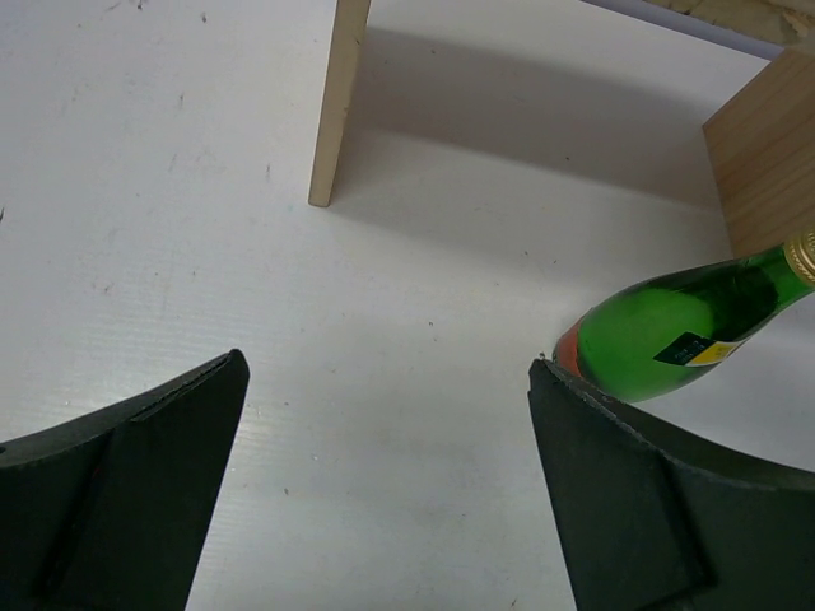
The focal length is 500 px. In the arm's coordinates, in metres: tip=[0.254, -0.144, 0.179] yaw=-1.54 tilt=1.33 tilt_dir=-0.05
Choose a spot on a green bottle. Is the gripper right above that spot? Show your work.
Green bottle: at (664, 331)
Where the gripper would land: (314, 453)
Error right in the picture: about 0.165 m
Error up in the picture: about 0.054 m
Picture right, in the arm's axes = (cos(yaw), sin(yaw)) = (cos(-1.54), sin(-1.54)) = (0.031, -1.000)
Picture up, in the arm's axes = (-sin(yaw), cos(yaw)) = (1.000, 0.031)
Move = error right * picture right + error up * picture up = 0.165 * (0.031, -1.000) + 0.054 * (1.000, 0.031) = (0.059, -0.163) m
Target = tip + move = (0.254, -0.144) + (0.059, -0.163) = (0.313, -0.307) m
Length of the move = sqrt(0.059^2 + (-0.163)^2) = 0.173 m
Lined up (within 0.02 m)? 0.173 >= 0.02, so no
